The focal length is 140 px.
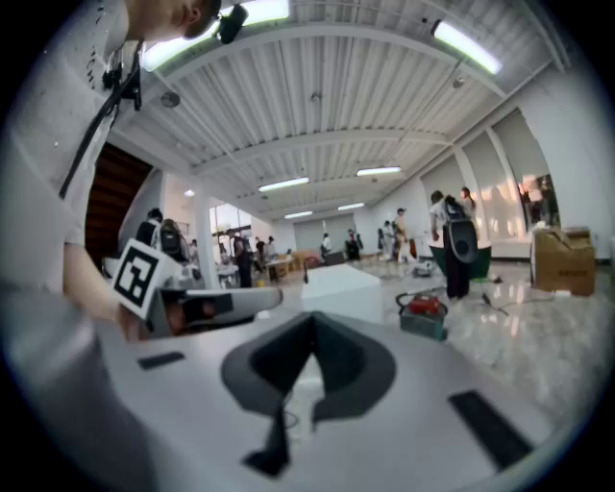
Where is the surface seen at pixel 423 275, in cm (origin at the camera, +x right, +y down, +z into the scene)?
(233.2, 69.7, 251.8)

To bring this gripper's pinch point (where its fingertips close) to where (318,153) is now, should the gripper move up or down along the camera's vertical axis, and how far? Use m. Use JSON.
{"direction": "up", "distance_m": 1.967}

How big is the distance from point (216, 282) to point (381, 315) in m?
2.98

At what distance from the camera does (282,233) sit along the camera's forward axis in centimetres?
503.6

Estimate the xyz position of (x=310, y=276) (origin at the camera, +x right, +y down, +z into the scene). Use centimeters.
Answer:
(0.1, 51.5, 211.5)

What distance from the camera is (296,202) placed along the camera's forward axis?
15.512ft

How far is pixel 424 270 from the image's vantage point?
2395 millimetres

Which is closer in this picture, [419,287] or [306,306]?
[306,306]

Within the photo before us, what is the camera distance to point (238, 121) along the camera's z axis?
1.66 metres

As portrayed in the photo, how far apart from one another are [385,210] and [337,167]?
2711mm

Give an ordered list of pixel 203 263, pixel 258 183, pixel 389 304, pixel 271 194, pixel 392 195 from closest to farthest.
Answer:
pixel 389 304 → pixel 203 263 → pixel 258 183 → pixel 271 194 → pixel 392 195

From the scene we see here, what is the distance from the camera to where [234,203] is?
413.4 cm

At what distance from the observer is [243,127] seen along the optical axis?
70.56 inches

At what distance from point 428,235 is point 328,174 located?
10.716 ft

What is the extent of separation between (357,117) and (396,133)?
90.3 centimetres

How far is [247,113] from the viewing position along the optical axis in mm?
1572

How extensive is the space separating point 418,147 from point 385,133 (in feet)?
4.46

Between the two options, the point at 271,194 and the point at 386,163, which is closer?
the point at 386,163

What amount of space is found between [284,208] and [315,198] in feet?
3.60

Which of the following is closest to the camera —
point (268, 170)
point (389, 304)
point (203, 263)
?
point (389, 304)

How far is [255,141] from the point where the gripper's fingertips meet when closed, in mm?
2915

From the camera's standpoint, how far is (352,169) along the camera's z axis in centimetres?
371.5

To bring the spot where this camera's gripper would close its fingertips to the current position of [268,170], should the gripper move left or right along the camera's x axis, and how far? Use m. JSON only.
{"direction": "left", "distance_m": 1.013}

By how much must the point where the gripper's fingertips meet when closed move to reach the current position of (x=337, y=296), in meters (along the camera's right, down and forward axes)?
(0.246, 0.432, 1.115)

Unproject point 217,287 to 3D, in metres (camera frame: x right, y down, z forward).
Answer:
(-1.928, 0.954, 2.617)

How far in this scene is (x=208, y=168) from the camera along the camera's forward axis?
88.59 inches
